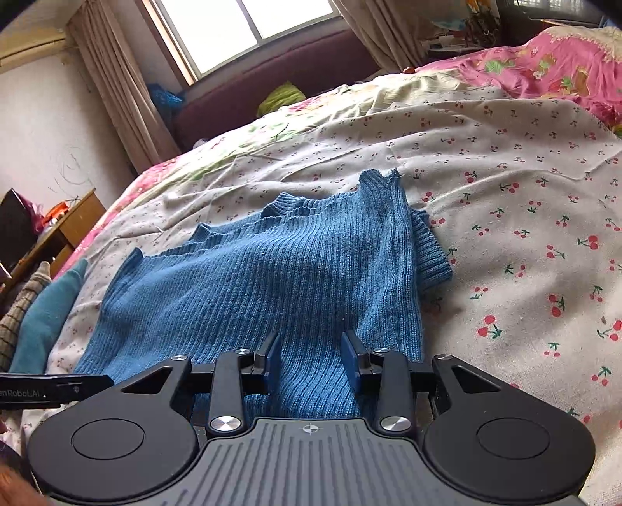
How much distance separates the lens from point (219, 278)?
0.709 feet

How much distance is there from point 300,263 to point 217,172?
1.604ft

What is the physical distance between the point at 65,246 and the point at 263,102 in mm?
1577

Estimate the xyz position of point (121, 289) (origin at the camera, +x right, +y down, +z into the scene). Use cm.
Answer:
(-23.1, 2.5, 29.8)

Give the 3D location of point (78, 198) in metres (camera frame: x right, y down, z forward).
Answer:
(-1.516, -0.460, 1.397)

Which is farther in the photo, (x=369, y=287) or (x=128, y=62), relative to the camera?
(x=128, y=62)

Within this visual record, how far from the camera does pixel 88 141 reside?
1.703 meters

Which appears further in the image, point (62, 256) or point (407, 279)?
point (62, 256)

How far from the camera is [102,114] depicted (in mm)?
1802

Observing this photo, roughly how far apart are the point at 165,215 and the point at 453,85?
67.8cm

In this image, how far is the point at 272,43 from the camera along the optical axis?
1.704m

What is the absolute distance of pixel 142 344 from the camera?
0.223 metres

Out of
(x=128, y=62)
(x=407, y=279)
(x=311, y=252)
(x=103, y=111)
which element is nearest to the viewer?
(x=407, y=279)

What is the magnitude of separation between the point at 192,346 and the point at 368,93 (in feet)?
2.518

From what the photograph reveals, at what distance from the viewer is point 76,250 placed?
81.9cm

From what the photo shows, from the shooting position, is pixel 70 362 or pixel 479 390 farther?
pixel 70 362

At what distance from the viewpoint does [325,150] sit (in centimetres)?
45.0

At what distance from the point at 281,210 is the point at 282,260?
116 mm

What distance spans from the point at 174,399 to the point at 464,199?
9.34 inches

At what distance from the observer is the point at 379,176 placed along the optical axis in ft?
0.779

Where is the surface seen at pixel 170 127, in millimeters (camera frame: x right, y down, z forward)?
(-1193, -1193, 2030)

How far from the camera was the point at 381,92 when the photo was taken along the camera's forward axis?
545mm

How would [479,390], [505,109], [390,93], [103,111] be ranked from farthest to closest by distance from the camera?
[103,111] → [390,93] → [505,109] → [479,390]
